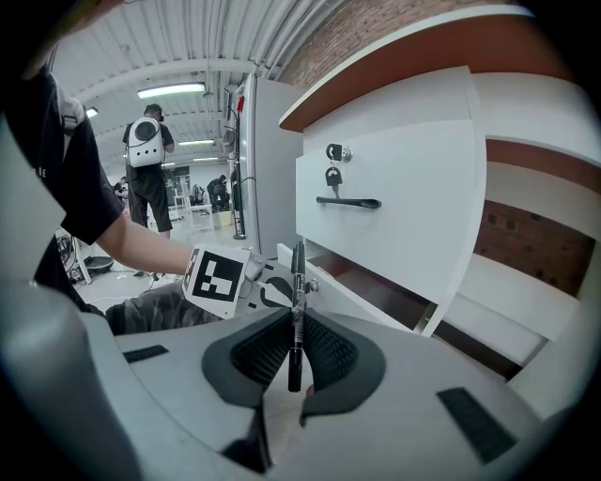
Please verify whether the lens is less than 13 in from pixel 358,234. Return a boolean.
true
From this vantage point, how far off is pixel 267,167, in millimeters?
994 mm
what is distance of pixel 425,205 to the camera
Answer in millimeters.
109 mm
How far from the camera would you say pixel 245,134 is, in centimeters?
90.3 cm
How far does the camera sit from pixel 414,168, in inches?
4.3 in
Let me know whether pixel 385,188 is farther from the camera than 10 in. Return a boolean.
false
